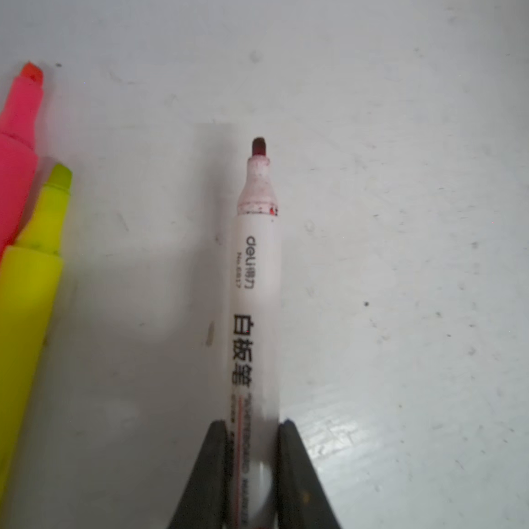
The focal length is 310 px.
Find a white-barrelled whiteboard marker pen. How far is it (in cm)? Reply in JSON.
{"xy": [253, 315], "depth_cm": 8.6}
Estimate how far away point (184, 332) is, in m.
0.108
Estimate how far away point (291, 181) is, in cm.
12.6
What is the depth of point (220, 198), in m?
0.117
